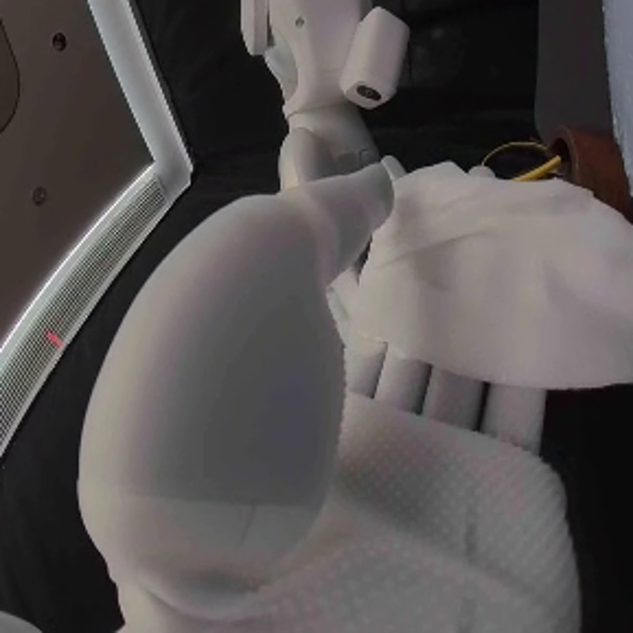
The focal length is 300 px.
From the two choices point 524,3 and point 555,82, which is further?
point 524,3

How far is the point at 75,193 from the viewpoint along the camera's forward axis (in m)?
0.94

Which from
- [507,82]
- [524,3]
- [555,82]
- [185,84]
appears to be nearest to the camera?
[555,82]

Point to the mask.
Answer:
[513, 301]

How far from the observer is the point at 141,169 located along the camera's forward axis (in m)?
1.23

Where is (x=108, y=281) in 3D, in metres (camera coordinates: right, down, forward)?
(-0.941, -0.096, 1.142)

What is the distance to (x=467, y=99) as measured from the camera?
86.2cm

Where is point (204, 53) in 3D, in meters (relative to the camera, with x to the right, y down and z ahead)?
(-0.513, -0.940, 1.056)

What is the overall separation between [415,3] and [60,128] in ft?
4.58

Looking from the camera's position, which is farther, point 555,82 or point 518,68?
point 518,68

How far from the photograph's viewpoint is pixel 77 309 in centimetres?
102.1

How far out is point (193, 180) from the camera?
1.51 m

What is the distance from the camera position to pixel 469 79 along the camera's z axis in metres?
0.81

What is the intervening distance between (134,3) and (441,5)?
1.37 meters

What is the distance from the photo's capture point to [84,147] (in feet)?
3.06

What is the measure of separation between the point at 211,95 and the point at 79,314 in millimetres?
1015

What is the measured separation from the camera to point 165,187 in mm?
1374

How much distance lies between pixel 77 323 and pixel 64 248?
25.9cm
